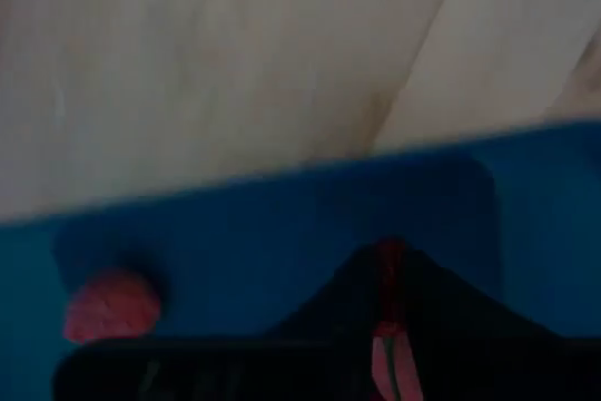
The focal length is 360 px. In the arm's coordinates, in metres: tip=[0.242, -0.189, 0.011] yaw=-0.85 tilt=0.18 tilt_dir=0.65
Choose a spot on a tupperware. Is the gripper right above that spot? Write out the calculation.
Tupperware: pixel (574, 212)
Going straight down, the gripper lands at: (382, 249)
Gap right in the picture ≈ 0.067 m
Gap up in the picture ≈ 0.013 m
Picture right, in the arm's axes = (cos(yaw), sin(yaw)) = (cos(-0.85), sin(-0.85)) = (0.660, -0.751)
Picture up, in the arm's axes = (-sin(yaw), cos(yaw)) = (0.751, 0.660)
Move = gap right × picture right + gap up × picture up = 0.067 × (0.660, -0.751) + 0.013 × (0.751, 0.660) = (0.054, -0.042) m
Goal = tip + move = (0.242, -0.189) + (0.054, -0.042) = (0.296, -0.231) m
Length of the move = √(0.054² + (-0.042)²) = 0.068 m
Lined up (within 0.02 m)? 0.068 ≥ 0.02, so no
